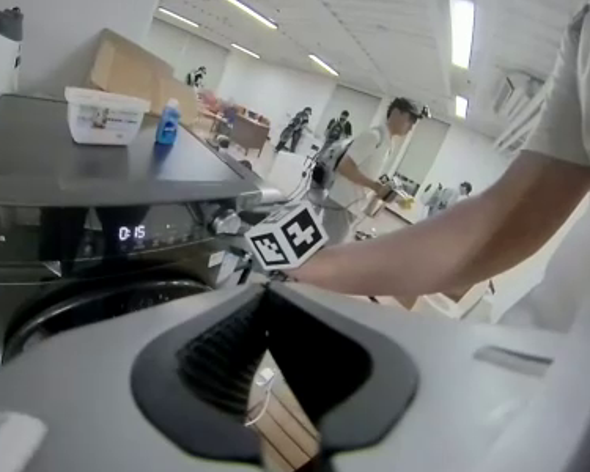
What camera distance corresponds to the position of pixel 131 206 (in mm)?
285

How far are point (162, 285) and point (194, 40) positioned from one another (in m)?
6.292

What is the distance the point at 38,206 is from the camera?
18.6cm

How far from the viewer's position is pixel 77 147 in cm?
30.3

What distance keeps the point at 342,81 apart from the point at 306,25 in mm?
1527

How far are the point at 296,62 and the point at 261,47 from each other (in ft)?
2.839

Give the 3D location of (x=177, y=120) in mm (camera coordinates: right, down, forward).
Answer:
(-287, -273, 482)

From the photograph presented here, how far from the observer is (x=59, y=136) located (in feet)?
0.953

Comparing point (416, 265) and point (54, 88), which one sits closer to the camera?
point (416, 265)

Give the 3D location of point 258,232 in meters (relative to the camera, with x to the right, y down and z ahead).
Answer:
(-0.048, -0.004, 0.318)

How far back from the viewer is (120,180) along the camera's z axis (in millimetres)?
303

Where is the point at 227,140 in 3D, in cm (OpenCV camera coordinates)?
(-139.2, -194.6, 448.8)

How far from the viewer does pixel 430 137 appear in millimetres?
4457

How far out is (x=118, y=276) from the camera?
33.5cm

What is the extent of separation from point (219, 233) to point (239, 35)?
568.3cm

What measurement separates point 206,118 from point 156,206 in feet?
17.714

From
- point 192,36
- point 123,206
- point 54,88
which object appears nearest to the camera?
point 123,206

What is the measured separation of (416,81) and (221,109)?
13.840 feet

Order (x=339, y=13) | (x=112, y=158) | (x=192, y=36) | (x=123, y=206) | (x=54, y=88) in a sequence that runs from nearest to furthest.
1. (x=123, y=206)
2. (x=112, y=158)
3. (x=54, y=88)
4. (x=339, y=13)
5. (x=192, y=36)

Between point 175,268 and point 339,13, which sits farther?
point 339,13

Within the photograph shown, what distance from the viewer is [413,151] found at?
4621 millimetres

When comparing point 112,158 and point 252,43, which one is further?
point 252,43

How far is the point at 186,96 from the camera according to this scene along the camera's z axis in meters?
0.967
